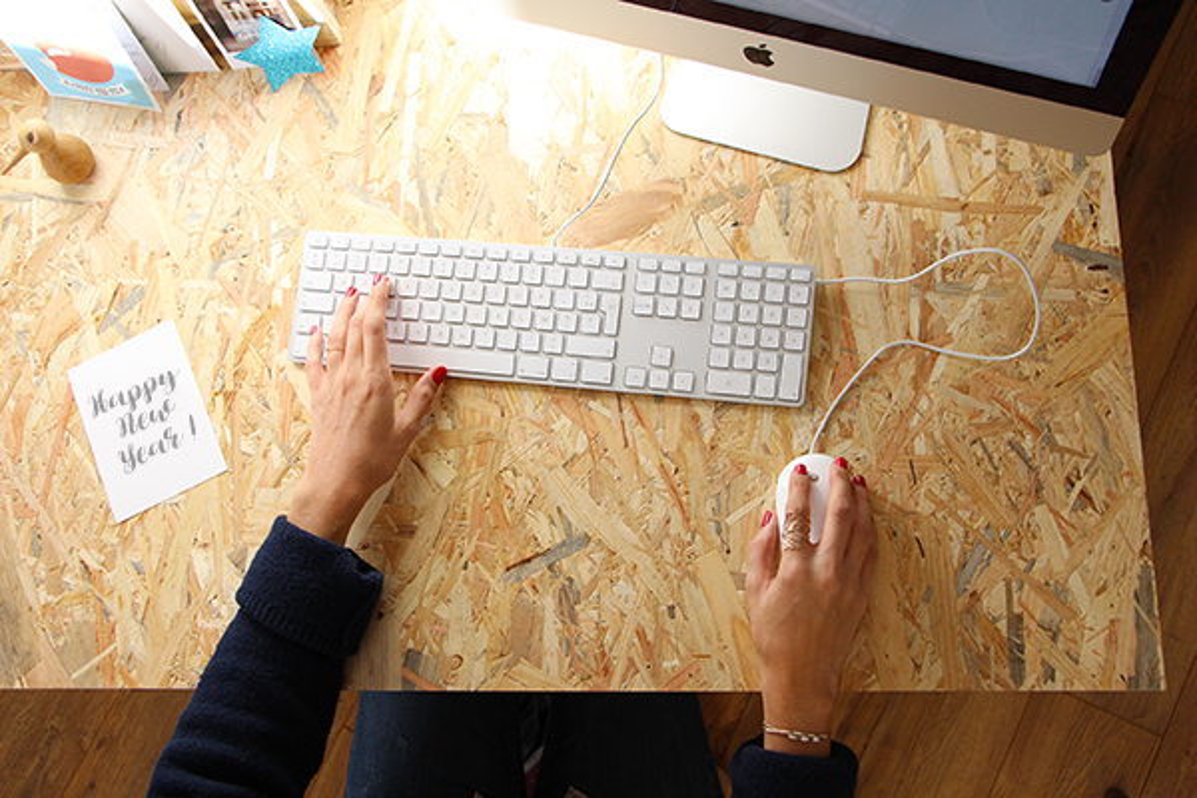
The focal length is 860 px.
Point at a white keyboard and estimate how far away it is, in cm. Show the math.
Position in the image: (573, 314)
Edge pixels: (302, 286), (808, 342)
Size in pixels = √((808 - 302)² + (342 - 286)²) = 509 px
Real size ≈ 42.9 cm
Depth = focal length · real size / size in pixels = 860 · 42.9 / 509 = 72.5 cm
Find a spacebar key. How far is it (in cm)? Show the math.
Position in the image: (451, 360)
Edge pixels: (388, 354), (513, 366)
Size in pixels = √((513 - 388)² + (366 - 354)²) = 126 px
Real size ≈ 10.6 cm
Depth = focal length · real size / size in pixels = 860 · 10.6 / 126 = 72.3 cm
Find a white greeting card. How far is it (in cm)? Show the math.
Position in the image: (146, 421)
Edge pixels: (132, 340), (160, 501)
Size in pixels = √((160 - 132)² + (501 - 340)²) = 163 px
Real size ≈ 13.9 cm
Depth = focal length · real size / size in pixels = 860 · 13.9 / 163 = 73.3 cm
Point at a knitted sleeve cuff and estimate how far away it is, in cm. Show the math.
Position in the image: (310, 591)
Edge pixels: (254, 557), (366, 625)
Size in pixels = √((366 - 254)² + (625 - 557)²) = 131 px
Real size ≈ 10.0 cm
Depth = focal length · real size / size in pixels = 860 · 10.0 / 131 = 65.6 cm
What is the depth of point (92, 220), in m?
0.774
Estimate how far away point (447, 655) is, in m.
0.680
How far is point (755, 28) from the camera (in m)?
0.615
